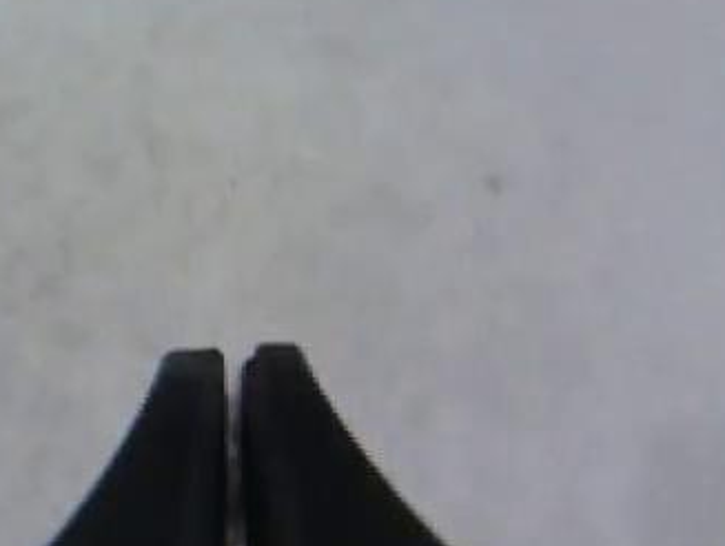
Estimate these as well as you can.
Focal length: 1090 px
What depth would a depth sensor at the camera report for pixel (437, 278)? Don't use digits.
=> Twenty-seven centimetres
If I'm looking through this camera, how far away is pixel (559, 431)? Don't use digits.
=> Twenty-four centimetres
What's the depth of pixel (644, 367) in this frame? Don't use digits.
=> Twenty-five centimetres
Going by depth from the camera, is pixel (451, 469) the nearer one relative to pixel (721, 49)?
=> Yes
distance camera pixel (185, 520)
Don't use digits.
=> Nine centimetres
